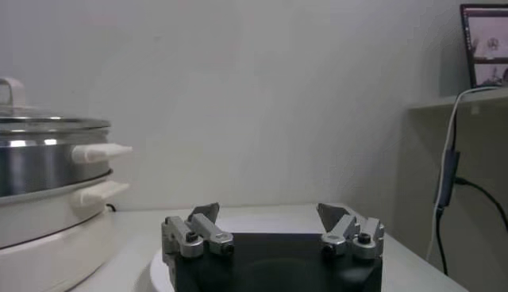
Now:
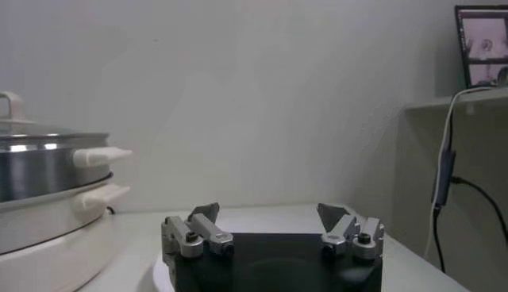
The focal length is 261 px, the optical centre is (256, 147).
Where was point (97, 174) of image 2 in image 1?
[96, 170]
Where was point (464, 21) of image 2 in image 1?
[470, 19]
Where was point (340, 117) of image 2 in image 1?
[343, 117]
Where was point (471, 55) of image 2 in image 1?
[476, 55]
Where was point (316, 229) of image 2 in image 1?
[316, 229]
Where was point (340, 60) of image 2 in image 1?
[343, 59]
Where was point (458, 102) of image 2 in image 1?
[462, 102]
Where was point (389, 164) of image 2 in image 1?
[391, 164]
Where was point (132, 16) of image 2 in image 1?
[134, 13]
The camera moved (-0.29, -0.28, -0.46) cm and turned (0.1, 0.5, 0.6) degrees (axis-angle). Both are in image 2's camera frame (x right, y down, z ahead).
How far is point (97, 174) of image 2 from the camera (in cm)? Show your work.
In image 1: (96, 170)
Lens distortion: small
With the camera's turn undone = (96, 170) rotated by (-0.1, -0.5, -0.6) degrees = (93, 172)
Disparity in x = 93 - 97 = -4 px, too small to triangulate
Depth ~ 38.5 cm
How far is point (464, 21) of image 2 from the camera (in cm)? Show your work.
In image 1: (470, 19)
Lens distortion: small
With the camera's turn undone = (470, 19) rotated by (-0.1, -0.5, -0.6) degrees = (465, 18)
Disparity in y = 18 - 21 = -3 px, too small to triangulate
Depth ~ 68.4 cm
